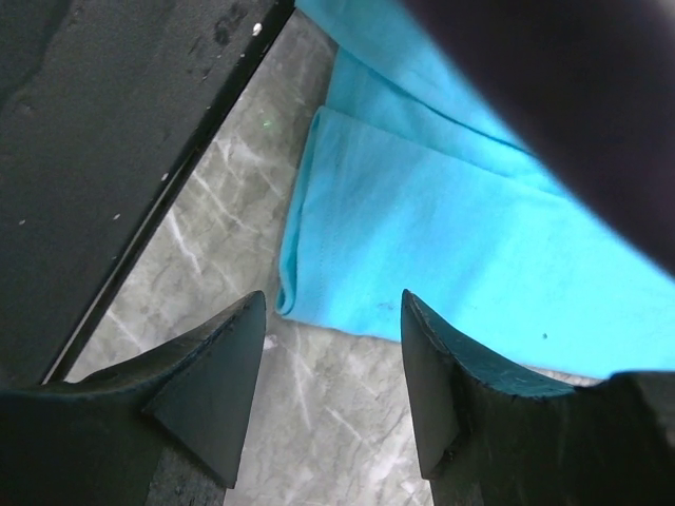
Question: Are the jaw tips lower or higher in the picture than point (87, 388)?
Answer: Higher

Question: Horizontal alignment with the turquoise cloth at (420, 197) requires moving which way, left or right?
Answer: Right

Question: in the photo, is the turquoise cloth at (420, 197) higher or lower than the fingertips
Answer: Higher

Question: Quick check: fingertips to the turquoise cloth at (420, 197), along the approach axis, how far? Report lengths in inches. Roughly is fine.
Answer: Roughly 3in

